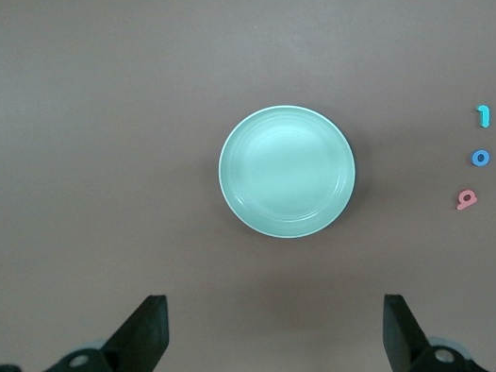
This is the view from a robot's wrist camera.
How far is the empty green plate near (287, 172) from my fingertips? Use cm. about 39.0 cm
